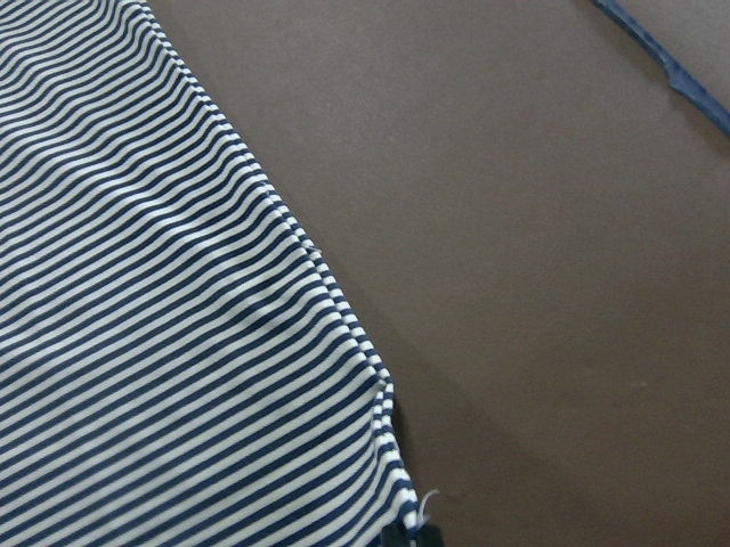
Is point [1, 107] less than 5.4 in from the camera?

no

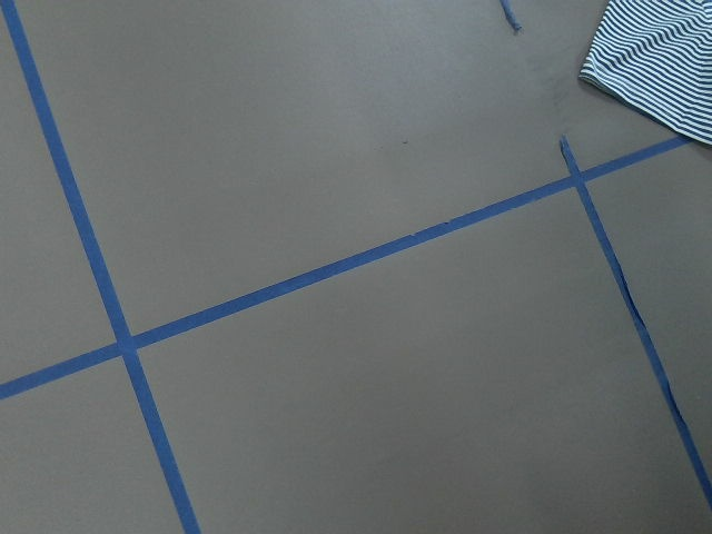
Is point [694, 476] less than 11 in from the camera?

no

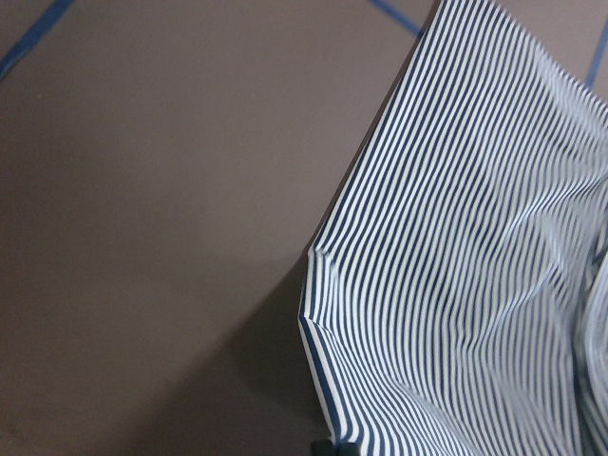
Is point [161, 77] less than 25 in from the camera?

yes

